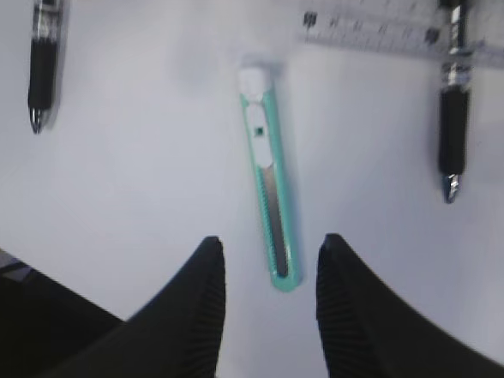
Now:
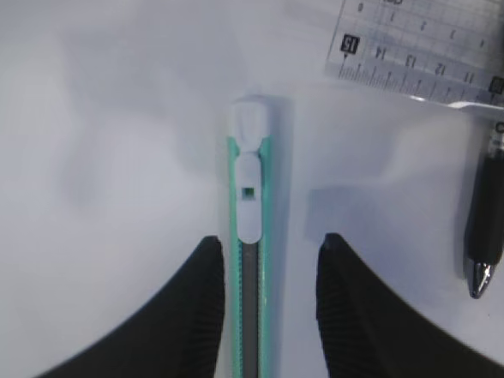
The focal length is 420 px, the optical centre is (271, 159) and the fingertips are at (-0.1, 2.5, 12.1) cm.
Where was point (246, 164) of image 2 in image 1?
[255, 111]
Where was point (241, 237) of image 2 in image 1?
[259, 163]
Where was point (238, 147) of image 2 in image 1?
[247, 101]
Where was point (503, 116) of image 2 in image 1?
[445, 58]
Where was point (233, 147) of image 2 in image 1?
[244, 101]
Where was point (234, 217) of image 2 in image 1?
[252, 150]
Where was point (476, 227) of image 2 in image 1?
[439, 147]
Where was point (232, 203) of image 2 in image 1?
[249, 140]
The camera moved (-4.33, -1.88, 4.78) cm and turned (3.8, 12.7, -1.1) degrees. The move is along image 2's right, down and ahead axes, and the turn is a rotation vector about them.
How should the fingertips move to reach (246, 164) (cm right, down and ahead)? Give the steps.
Same point in image 1: (255, 111)
Lens distortion: small
Corrected for the turn = (255, 111) rotated by (-3.8, -12.7, 1.1) degrees = (160, 137)
Disparity in x = 160 - 246 = -86 px
Pixels from centre = 160 - 271 = -111 px
Depth = (focal length * move right - pixels from centre * move ahead) / disparity = (420 * (-4.33) - (-111) * 4.78) / (-86) = (-1818.6 - (-530.58)) / (-86) = -1288.02 / (-86) = 15.0 cm
Right of the camera = (x - centre x) * depth / focal length = (246 - 271) * 15.0 / 420 = -0.9 cm
Down from the camera = (y - centre y) * depth / focal length = (164 - 159) * 15.0 / 420 = 0.2 cm
Offset = (right, down, depth) - fingertips = (-0.9, 0.2, 15.0) - (-0.1, 2.5, 12.1) = (-0.8, -2.3, 2.9) cm
If I closed now, would that point be between the fingertips? no
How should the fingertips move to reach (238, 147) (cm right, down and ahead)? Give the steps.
Same point in image 1: (247, 101)
Lens distortion: small
Corrected for the turn = (247, 101) rotated by (-3.8, -12.7, 1.1) degrees = (152, 126)
Disparity in x = 152 - 238 = -86 px
Pixels from centre = 152 - 271 = -119 px
Depth = (focal length * move right - pixels from centre * move ahead) / disparity = (420 * (-4.33) - (-119) * 4.78) / (-86) = (-1818.6 - (-568.82)) / (-86) = -1249.78 / (-86) = 14.5 cm
Right of the camera = (x - centre x) * depth / focal length = (238 - 271) * 14.5 / 420 = -1.1 cm
Down from the camera = (y - centre y) * depth / focal length = (147 - 159) * 14.5 / 420 = -0.4 cm
Offset = (right, down, depth) - fingertips = (-1.1, -0.4, 14.5) - (-0.1, 2.5, 12.1) = (-1.0, -2.9, 2.4) cm
If I closed now, would that point be between the fingertips? no
